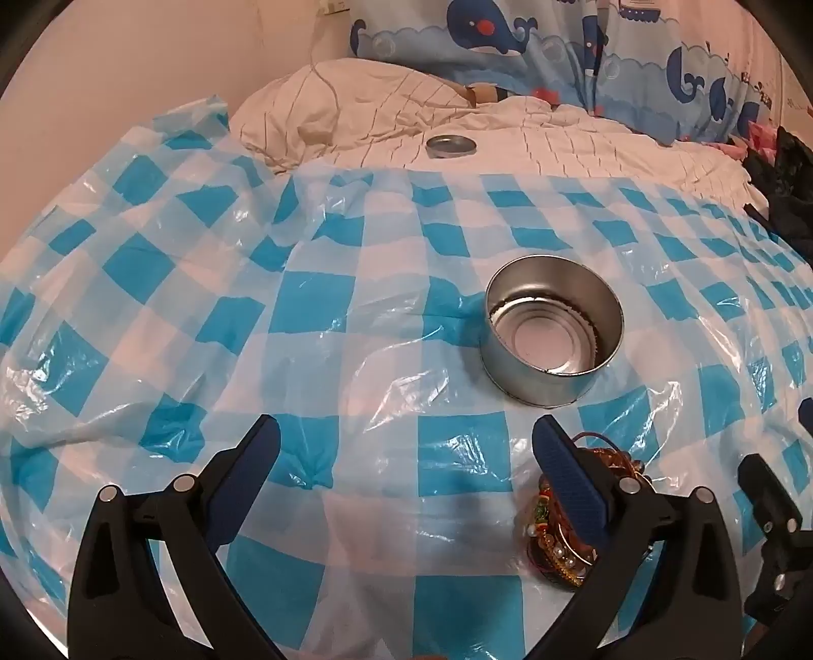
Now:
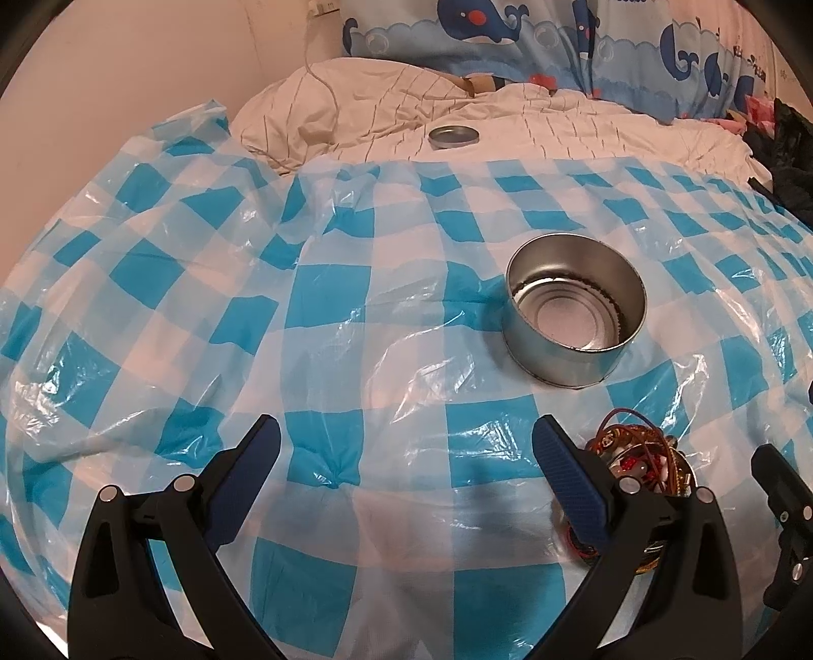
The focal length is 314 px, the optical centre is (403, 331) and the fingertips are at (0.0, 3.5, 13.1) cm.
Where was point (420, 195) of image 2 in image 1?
[410, 205]
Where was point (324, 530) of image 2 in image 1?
[297, 529]
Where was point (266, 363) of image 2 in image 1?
[248, 365]
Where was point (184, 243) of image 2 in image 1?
[176, 239]
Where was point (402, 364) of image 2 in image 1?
[379, 374]
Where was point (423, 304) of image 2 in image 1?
[403, 318]
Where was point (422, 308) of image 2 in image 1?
[402, 321]
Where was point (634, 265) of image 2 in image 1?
[615, 291]
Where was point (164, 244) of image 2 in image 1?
[157, 239]
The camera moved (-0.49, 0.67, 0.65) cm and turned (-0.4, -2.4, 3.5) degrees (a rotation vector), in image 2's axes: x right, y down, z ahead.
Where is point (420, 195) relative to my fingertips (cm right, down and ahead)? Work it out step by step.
In image 1: (410, 205)
Lens distortion: small
Without the rotation = (410, 205) rotated by (0.4, 2.4, -3.5) degrees = (415, 202)
Shift in y = 202 - 195 = 7 px, too small to triangulate
Depth by eye ≈ 32.0 cm
Right of the camera ≈ 1.8 cm
Down from the camera ≈ -14.8 cm
Offset = (right, down, depth) - fingertips = (1.8, -14.8, 32.0) - (0.0, 3.5, 13.1) = (1.8, -18.3, 18.9) cm
Between the fingers? no
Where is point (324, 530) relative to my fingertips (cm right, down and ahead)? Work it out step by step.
In image 1: (297, 529)
Lens distortion: too large to triangulate
Depth by eye ≈ 13.8 cm
Right of the camera ≈ -4.2 cm
Down from the camera ≈ 10.6 cm
Offset = (right, down, depth) - fingertips = (-4.2, 10.6, 13.8) - (0.0, 3.5, 13.1) = (-4.2, 7.1, 0.7) cm
Between the fingers? no
